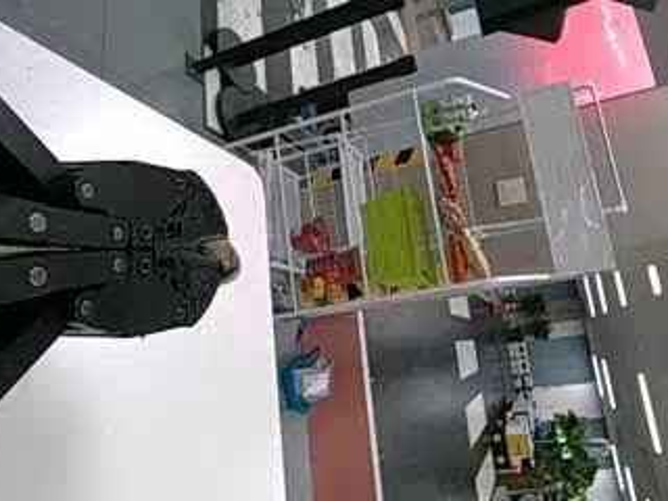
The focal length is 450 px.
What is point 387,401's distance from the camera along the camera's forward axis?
11.204 ft

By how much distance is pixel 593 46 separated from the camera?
6.716ft

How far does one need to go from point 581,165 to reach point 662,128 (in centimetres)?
66.1

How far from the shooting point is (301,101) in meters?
2.063

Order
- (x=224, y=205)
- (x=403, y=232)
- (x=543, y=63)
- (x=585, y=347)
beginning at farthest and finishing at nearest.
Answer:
(x=585, y=347) > (x=543, y=63) > (x=403, y=232) > (x=224, y=205)

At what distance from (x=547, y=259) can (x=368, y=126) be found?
1.007 meters

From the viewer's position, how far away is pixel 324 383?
2.208 meters

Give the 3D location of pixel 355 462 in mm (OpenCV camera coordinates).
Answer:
(135, 1271, 2704)

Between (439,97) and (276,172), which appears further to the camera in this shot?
(276,172)

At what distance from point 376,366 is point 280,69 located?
212.7 centimetres

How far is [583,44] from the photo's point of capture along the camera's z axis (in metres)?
2.074

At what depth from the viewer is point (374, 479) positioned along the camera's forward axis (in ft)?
9.551

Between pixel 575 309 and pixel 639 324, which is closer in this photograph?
pixel 639 324

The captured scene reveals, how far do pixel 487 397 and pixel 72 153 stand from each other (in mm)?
8672

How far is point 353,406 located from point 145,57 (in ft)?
7.181

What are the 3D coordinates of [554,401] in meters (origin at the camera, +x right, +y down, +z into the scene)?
(5.885, 4.057, 11.557)

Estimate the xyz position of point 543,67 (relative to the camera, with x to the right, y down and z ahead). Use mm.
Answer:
(1045, -912, 2151)

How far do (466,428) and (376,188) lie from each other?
189.50 inches

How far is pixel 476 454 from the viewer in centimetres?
621.3

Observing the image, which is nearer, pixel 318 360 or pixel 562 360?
pixel 318 360

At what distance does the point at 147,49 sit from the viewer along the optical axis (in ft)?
5.685

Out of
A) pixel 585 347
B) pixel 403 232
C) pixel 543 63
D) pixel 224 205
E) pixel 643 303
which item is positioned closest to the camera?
pixel 224 205

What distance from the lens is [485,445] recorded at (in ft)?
22.652
